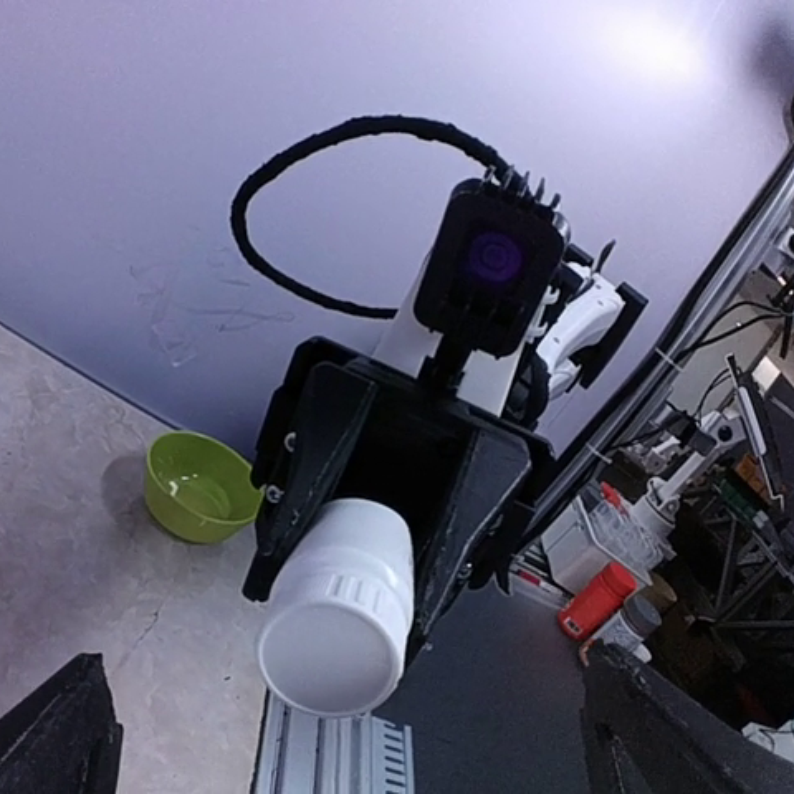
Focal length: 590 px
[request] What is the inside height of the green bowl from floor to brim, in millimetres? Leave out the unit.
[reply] 39
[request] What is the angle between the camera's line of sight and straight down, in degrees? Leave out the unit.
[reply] 71
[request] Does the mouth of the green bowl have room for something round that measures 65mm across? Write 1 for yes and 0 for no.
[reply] 1
